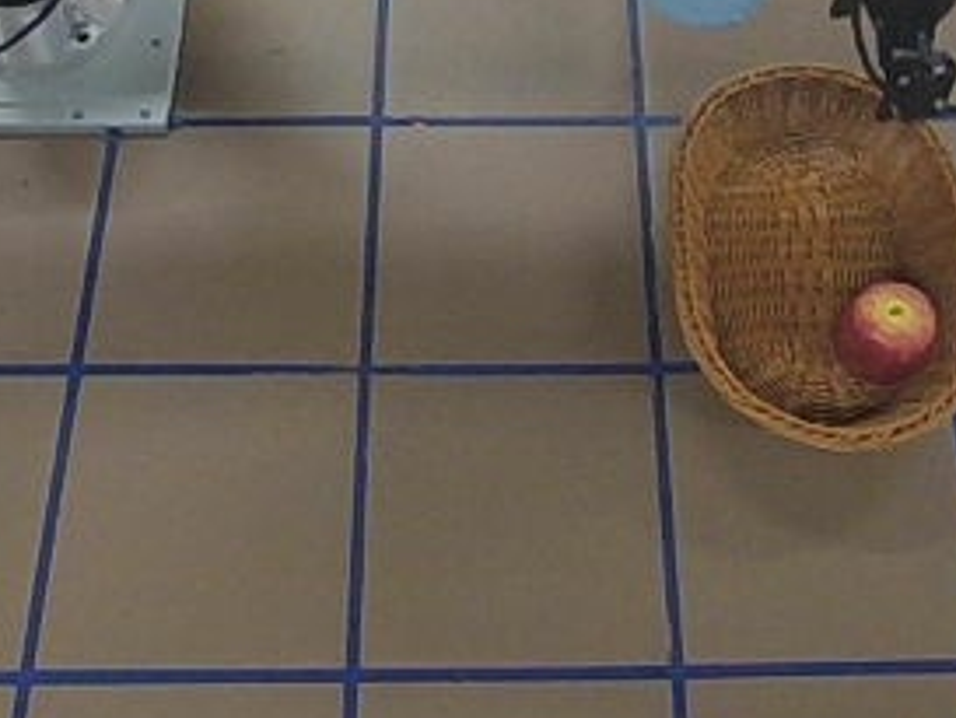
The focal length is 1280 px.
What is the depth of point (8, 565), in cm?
98.6
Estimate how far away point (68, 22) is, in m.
1.17
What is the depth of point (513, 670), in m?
0.95
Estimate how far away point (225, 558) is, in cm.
98.9
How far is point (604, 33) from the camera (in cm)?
122.8
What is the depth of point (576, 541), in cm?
99.6
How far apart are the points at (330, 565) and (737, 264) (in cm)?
41.2
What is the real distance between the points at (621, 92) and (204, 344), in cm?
43.8
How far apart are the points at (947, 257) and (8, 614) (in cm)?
78.5
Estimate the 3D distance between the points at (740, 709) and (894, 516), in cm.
19.3
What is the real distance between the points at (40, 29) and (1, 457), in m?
0.38
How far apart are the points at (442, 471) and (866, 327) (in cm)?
35.0
